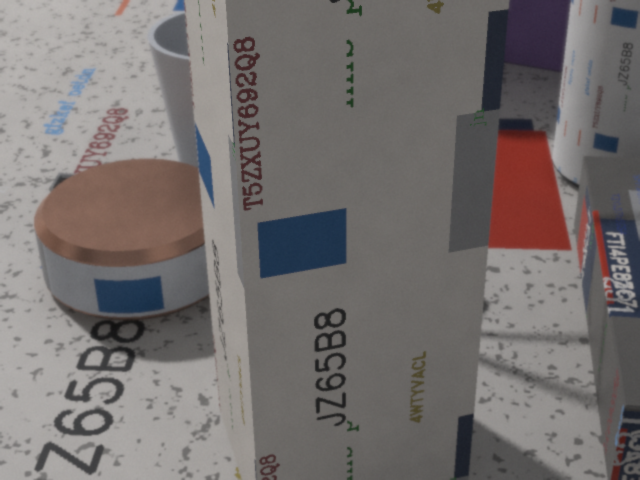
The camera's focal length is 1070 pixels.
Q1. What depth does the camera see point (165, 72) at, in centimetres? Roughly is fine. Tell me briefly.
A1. I'd estimate 50 cm.

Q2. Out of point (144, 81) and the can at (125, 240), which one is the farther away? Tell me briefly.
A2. Point (144, 81) is more distant.

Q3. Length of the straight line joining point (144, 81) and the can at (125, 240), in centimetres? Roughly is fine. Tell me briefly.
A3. I'd say 23 cm.

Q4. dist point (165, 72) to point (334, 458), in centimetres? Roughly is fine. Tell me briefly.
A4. Best guess: 23 cm.

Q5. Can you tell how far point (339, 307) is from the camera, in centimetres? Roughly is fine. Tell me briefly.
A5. The depth is 31 cm.

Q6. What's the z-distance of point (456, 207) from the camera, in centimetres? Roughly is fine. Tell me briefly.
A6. Close to 30 cm.

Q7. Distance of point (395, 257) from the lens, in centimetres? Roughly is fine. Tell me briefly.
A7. That's 30 cm.

